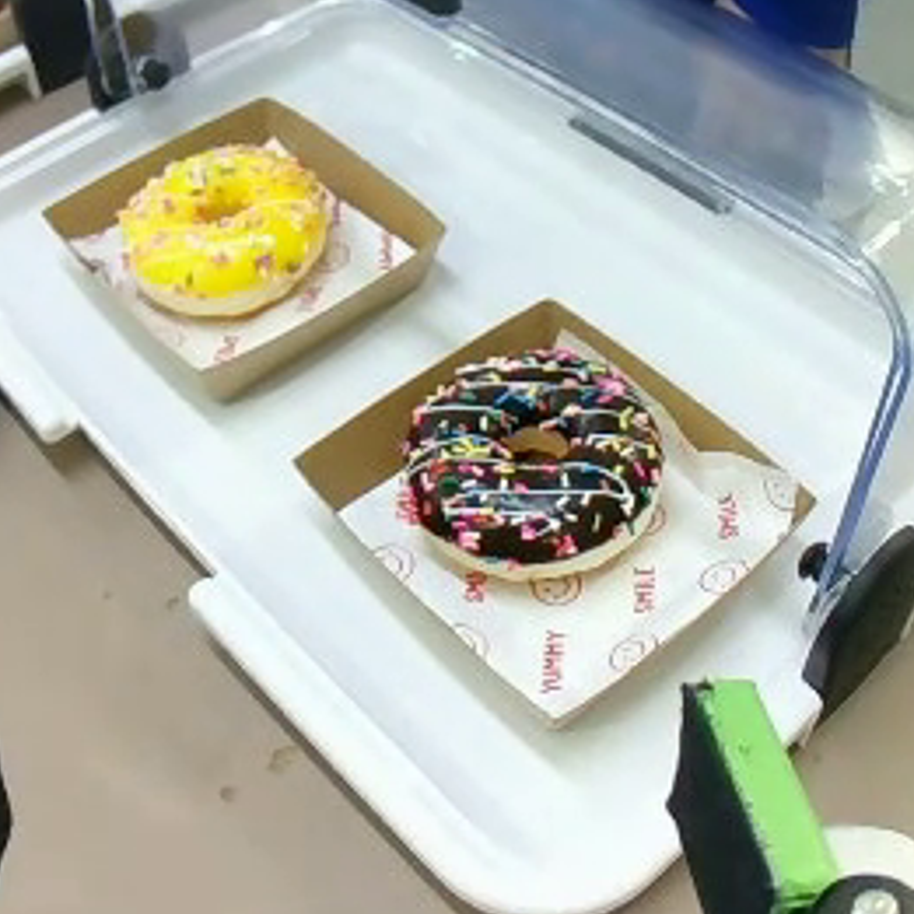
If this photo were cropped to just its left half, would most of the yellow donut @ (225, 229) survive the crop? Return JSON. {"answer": "yes"}
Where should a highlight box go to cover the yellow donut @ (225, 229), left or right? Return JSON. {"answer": "left"}
